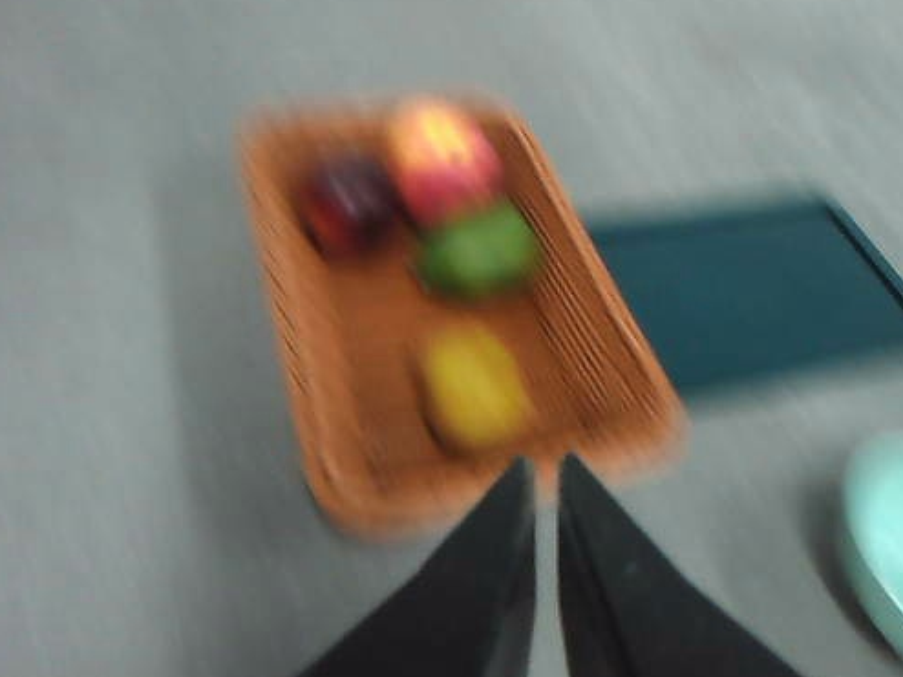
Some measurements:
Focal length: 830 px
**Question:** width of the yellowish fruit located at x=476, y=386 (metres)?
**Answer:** Maybe 0.05 metres.

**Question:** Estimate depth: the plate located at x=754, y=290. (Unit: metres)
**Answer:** Looks like 0.61 metres.

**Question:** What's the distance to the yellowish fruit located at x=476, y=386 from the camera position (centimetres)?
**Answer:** The yellowish fruit located at x=476, y=386 sits about 44 centimetres away.

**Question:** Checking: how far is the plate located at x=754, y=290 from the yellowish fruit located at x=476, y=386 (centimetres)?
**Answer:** Just about 26 centimetres.

